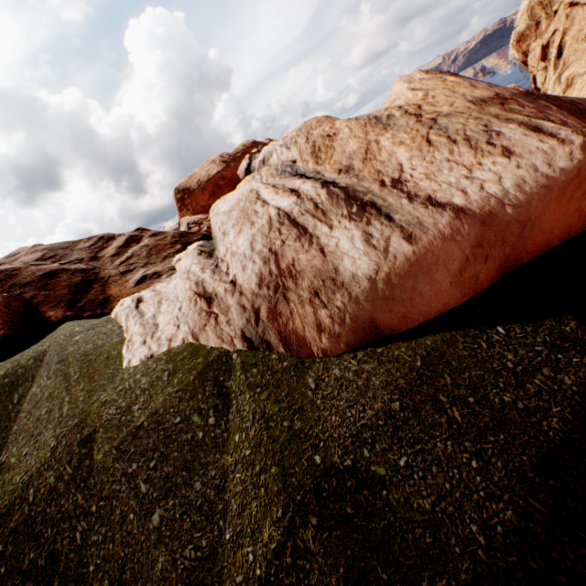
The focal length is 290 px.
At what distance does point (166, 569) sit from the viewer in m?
2.61

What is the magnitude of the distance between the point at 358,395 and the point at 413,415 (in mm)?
531

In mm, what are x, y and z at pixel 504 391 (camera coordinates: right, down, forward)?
(2011, 934, 2779)

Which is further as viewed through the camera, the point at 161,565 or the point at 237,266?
the point at 237,266

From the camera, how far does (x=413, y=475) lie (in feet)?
8.26

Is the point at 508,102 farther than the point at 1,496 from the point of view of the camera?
Yes

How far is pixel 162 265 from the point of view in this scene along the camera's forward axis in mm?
6699

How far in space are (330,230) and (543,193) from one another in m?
2.44

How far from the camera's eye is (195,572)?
255cm

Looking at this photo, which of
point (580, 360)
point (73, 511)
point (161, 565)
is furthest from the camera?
point (73, 511)

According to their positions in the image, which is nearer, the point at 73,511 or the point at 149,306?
the point at 73,511

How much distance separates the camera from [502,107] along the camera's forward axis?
4.29 meters

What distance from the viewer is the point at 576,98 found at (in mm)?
6215

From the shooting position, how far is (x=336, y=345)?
3.35m

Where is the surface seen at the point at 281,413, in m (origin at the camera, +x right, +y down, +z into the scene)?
(-0.12, 1.25, 3.04)

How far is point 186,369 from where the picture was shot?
12.1 ft

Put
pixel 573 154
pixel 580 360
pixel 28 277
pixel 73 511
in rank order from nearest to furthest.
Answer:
1. pixel 580 360
2. pixel 73 511
3. pixel 573 154
4. pixel 28 277

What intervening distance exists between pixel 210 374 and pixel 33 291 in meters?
5.25

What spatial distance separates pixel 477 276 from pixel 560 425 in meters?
1.59

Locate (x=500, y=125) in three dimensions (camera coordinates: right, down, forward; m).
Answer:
(2.76, -2.23, 3.90)

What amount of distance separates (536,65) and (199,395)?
153 feet

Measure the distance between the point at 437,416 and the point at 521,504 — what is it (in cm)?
81

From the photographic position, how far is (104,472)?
125 inches
